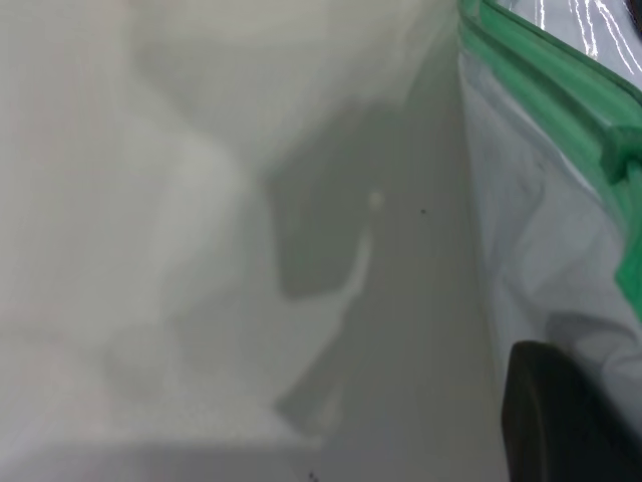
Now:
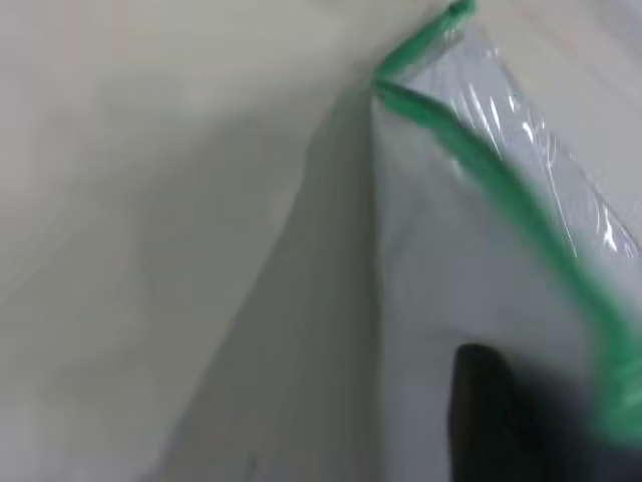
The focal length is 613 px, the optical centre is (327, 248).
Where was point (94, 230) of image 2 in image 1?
[58, 277]
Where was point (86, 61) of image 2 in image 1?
out of view
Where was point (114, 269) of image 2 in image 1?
[93, 312]
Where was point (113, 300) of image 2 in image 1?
[103, 347]
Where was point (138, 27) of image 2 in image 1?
[35, 20]
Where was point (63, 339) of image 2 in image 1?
[61, 409]
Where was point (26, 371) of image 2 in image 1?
[33, 455]
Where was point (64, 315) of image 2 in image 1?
[54, 383]
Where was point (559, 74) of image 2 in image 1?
out of view
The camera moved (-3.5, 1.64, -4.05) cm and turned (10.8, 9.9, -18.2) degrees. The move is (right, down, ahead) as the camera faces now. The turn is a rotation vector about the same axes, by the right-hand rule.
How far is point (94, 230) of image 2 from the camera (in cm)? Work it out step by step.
Match in image 1: (58, 277)
Lens distortion: small
Corrected for the turn = (58, 277) rotated by (-10.8, -9.9, 18.2) degrees = (-98, 287)
Disparity in x = -98 − 94 = -192 px
Pixels from centre = -98 − 327 = -425 px
Depth = (focal length × move right − pixels from centre × move ahead) / disparity = (613 × (-3.5) − (-425) × (-4.05)) / (-192) = (-2145.5 − 1721.25) / (-192) = -3866.75 / (-192) = 20.1 cm
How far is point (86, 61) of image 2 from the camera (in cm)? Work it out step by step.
Match in image 1: out of view, so can't triangulate
Depth ≈ 22.3 cm
